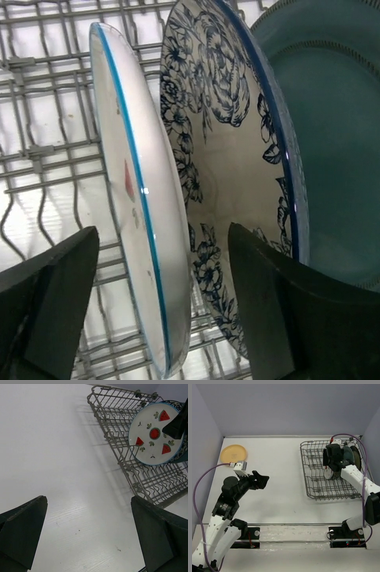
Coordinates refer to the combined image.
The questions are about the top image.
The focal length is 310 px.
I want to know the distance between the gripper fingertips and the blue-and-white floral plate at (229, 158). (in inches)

2.6

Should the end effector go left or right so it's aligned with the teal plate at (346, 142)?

right

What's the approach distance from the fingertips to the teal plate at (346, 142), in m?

0.056

